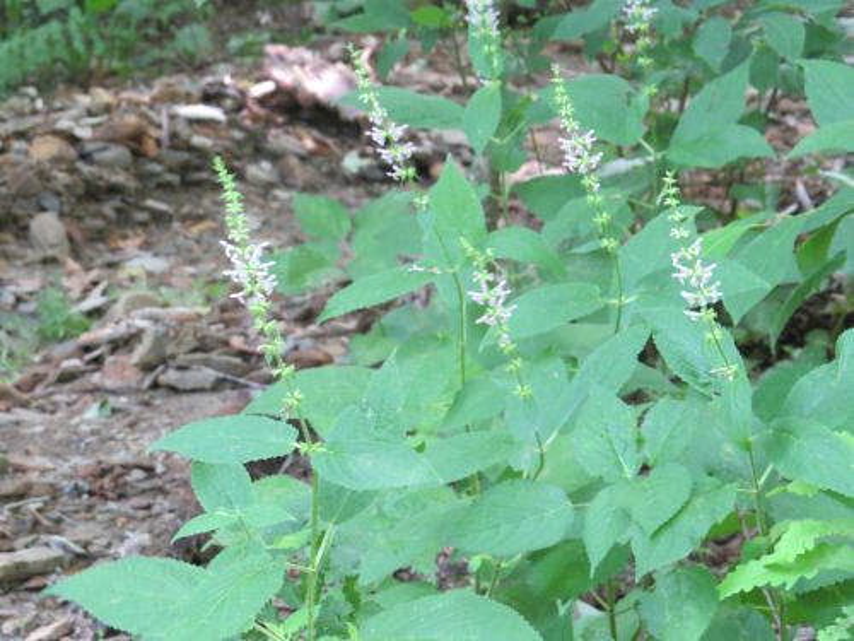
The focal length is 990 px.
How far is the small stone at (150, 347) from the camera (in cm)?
369.7
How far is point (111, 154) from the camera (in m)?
5.168
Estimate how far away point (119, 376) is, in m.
3.682
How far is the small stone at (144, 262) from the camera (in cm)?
466.8
